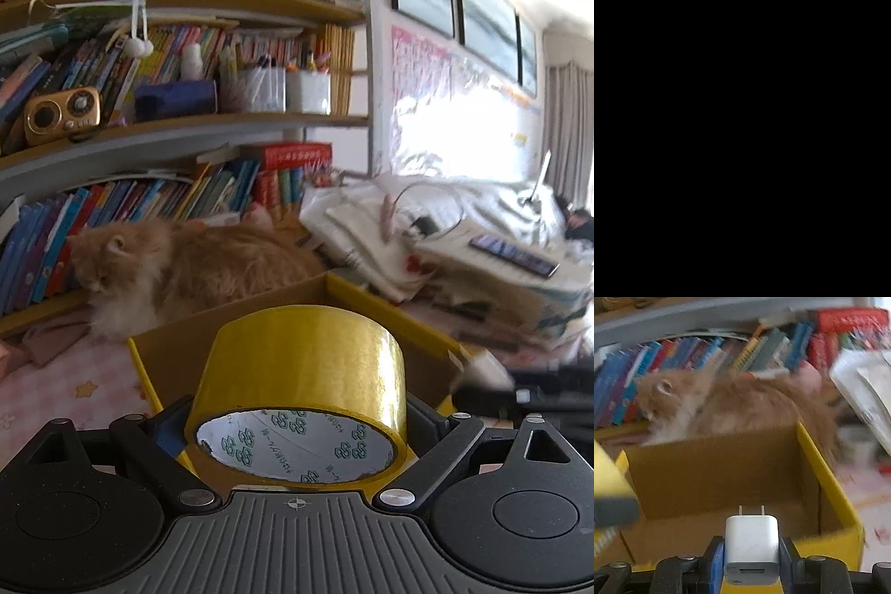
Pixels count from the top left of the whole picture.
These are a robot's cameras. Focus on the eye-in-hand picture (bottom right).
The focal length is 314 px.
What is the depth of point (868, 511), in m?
0.399
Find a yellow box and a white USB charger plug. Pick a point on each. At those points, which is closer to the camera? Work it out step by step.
Yellow box: pixel (839, 493), depth ≈ 25.0 cm
White USB charger plug: pixel (751, 547), depth ≈ 12.3 cm
Depths: 12.3 < 25.0
Closer to the camera: white USB charger plug
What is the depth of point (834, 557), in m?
0.216
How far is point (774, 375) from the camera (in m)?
0.705
